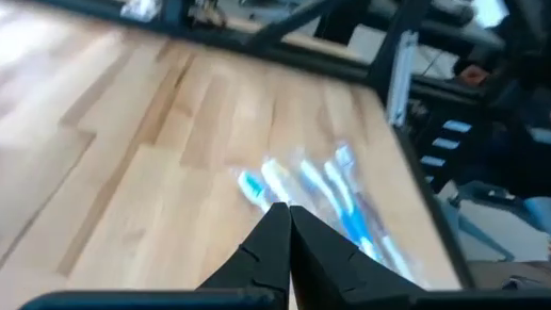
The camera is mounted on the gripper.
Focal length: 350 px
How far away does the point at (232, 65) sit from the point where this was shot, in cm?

54.1 centimeters

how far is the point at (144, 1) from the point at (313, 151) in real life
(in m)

0.387 meters

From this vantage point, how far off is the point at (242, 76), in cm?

52.1 centimeters

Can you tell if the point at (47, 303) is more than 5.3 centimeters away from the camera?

no

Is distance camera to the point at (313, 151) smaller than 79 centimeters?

yes

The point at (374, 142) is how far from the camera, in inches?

18.8 inches

